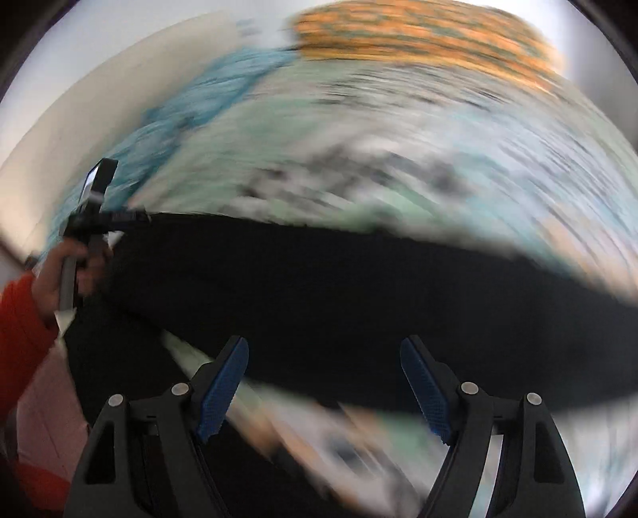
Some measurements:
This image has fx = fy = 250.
How much distance separates the camera from the spot at 188,444? In millimetres, please. Roughly is fine. -> 48 mm
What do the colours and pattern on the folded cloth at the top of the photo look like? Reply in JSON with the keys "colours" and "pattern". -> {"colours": ["orange", "yellow", "green"], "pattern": "small repeating blotches, blurred by motion"}
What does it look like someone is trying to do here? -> Someone seems to be handling or folding a black garment on a bed using hand-held grippers.
100 mm — is the spot at 357,260 closer than that to the camera? True or false? -> false
Tell me how far into the scene the pants at 359,287 sits, measured from the camera. In millimetres, please. Roughly is fine. -> 245 mm
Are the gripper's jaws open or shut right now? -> The gripper is open, with a wide gap between its two jaws.
